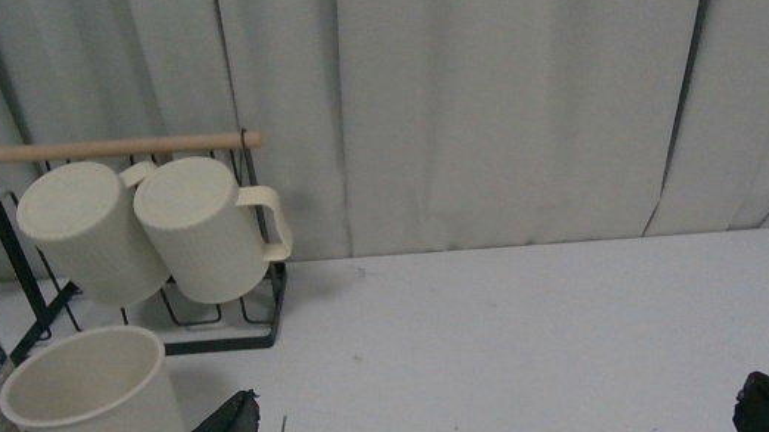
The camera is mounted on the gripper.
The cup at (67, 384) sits 39cm from the gripper's fingertips.
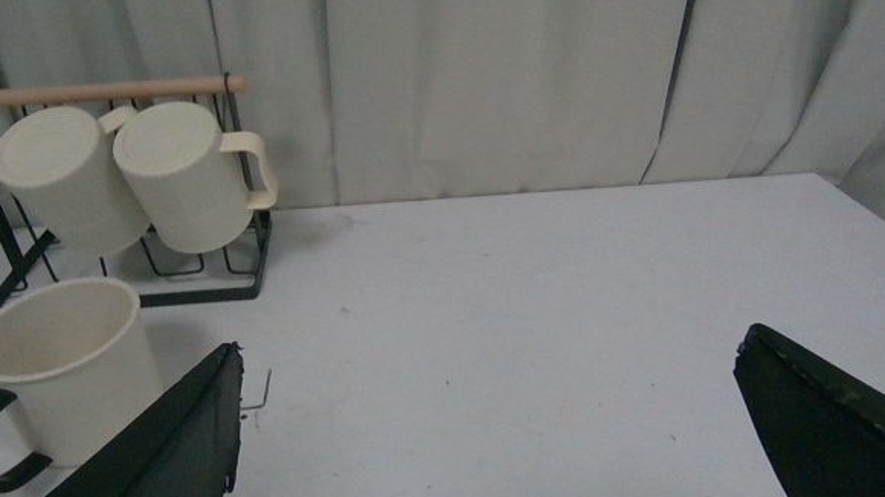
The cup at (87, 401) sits 33cm from the gripper's fingertips.
